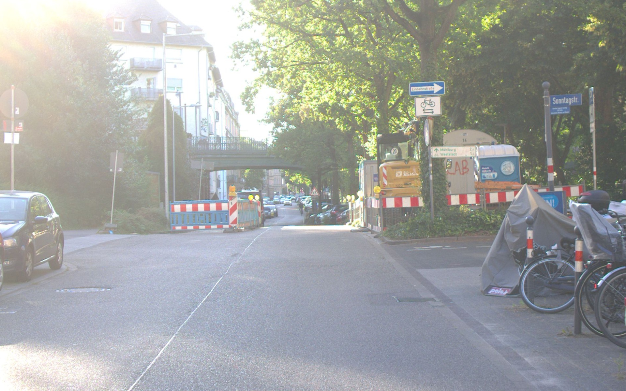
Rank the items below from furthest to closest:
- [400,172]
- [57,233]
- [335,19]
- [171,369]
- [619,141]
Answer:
1. [619,141]
2. [335,19]
3. [400,172]
4. [57,233]
5. [171,369]

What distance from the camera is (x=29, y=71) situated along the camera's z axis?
4256 cm

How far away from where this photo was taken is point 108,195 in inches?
1879

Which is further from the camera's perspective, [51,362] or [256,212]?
[256,212]

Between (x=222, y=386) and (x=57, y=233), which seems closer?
(x=222, y=386)

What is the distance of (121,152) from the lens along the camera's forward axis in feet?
145

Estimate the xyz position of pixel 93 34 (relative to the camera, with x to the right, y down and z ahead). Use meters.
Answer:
(-9.07, -6.52, 46.60)

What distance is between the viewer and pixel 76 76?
41.9 m

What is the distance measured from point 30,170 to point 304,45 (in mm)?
11282

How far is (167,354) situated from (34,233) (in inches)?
349

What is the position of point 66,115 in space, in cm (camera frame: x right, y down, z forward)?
(-919, -283, 4205)

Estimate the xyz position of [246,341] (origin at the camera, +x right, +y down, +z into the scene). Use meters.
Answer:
(-0.61, 1.41, 10.61)

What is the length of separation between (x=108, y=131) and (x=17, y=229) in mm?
26714

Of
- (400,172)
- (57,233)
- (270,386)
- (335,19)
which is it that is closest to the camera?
(270,386)

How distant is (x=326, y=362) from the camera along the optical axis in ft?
30.5

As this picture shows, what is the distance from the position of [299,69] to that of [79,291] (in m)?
26.6

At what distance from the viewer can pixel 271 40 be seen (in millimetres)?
41439

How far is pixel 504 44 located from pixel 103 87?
51.3ft

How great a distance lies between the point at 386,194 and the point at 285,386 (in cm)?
2340

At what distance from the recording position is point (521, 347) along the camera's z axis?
33.6ft

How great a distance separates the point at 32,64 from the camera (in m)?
41.3

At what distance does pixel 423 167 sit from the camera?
102ft

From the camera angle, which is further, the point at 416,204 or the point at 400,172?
the point at 400,172
